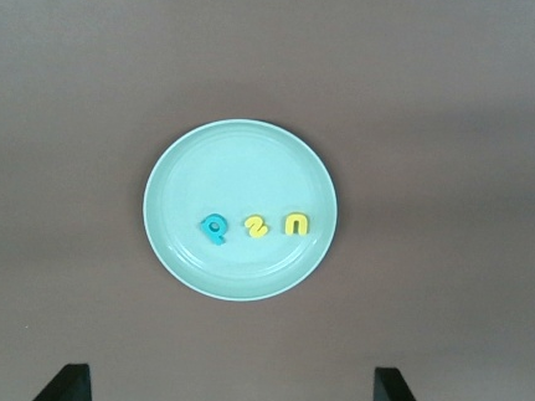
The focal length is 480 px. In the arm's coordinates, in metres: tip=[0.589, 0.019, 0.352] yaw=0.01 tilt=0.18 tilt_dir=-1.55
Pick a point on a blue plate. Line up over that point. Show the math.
Blue plate: pixel (242, 201)
Where the gripper would land: (253, 162)
Gap right in the picture ≈ -0.012 m
Gap up in the picture ≈ -0.044 m
Picture right, in the arm's axes = (cos(yaw), sin(yaw)) = (cos(0.01), sin(0.01)) = (1.000, 0.010)
Picture up, in the arm's axes = (-sin(yaw), cos(yaw)) = (-0.010, 1.000)
Move = gap right × picture right + gap up × picture up = -0.012 × (1.000, 0.010) + (-0.044) × (-0.010, 1.000) = (-0.012, -0.044) m
New position = tip + move = (0.589, 0.019) + (-0.012, -0.044) = (0.577, -0.025) m
Length of the move = √((-0.012)² + (-0.044)²) = 0.046 m
Lined up before the move (within 0.02 m)? 0.046 ≥ 0.02, so no
